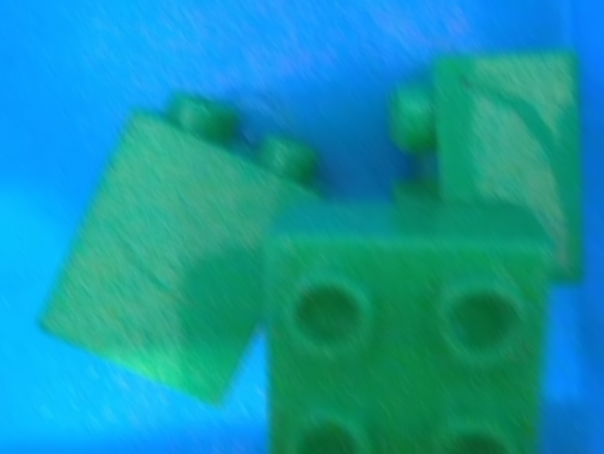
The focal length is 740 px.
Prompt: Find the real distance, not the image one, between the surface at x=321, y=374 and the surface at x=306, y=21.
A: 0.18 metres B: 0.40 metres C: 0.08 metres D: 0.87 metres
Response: C

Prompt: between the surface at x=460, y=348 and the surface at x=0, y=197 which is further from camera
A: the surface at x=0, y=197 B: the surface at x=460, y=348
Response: A

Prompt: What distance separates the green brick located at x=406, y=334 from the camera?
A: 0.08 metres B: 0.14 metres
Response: A

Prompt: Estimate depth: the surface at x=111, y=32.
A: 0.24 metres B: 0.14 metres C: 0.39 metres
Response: B

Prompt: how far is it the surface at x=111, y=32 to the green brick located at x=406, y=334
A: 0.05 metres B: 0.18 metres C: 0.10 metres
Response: C

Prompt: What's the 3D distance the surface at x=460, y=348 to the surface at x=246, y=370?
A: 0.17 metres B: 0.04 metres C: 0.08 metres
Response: C

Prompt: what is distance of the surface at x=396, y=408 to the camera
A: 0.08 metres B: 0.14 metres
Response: A

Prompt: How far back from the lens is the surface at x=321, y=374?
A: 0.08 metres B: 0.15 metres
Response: A

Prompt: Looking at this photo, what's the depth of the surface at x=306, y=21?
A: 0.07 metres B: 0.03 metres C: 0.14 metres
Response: C

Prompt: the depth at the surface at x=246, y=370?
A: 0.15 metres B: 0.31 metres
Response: A

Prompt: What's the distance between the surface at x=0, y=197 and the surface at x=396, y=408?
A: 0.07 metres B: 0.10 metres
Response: B

